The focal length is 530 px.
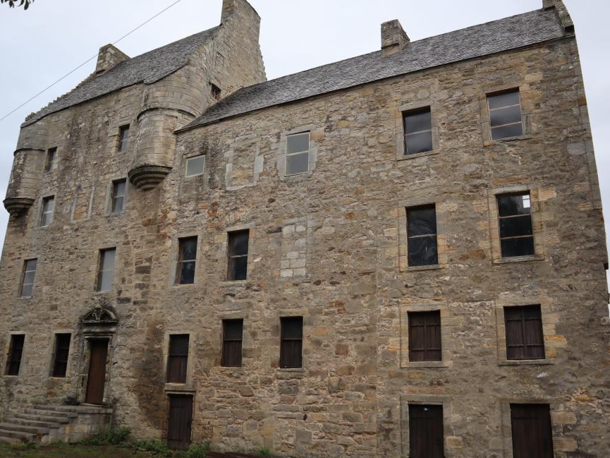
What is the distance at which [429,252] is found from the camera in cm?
1306

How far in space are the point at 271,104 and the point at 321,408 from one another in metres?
9.22

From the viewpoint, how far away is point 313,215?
48.6 feet

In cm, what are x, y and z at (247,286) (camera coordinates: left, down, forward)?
(166, 167, 1525)

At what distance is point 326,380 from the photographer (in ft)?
43.4

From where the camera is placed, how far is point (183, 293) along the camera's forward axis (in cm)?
1634

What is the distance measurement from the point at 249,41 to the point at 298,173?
10686mm

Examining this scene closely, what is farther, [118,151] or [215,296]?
[118,151]

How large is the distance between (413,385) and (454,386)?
939mm

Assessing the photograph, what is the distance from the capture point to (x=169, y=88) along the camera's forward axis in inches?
750

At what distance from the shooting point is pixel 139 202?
727 inches

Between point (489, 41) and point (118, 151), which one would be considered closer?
point (489, 41)

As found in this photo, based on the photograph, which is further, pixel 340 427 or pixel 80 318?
pixel 80 318

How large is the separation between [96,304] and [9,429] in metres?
4.47

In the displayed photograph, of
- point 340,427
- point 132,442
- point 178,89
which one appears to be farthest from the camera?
point 178,89

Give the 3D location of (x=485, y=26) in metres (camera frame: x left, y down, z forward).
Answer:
(-5.67, -6.35, 16.68)

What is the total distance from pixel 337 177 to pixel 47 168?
1365cm

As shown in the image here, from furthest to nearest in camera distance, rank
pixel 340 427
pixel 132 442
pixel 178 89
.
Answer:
pixel 178 89 → pixel 132 442 → pixel 340 427

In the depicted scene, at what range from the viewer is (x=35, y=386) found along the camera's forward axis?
18604 mm

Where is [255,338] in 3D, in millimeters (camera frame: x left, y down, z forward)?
(1365, 3028, 14651)

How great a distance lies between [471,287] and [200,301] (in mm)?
7974

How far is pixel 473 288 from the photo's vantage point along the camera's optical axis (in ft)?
39.8

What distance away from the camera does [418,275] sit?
12.9m
